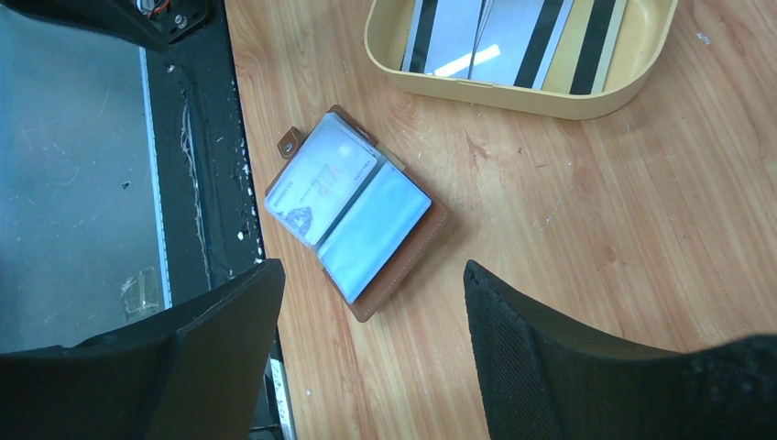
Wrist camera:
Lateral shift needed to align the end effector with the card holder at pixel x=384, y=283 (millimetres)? right: 5
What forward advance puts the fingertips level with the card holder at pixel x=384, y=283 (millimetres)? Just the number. 62
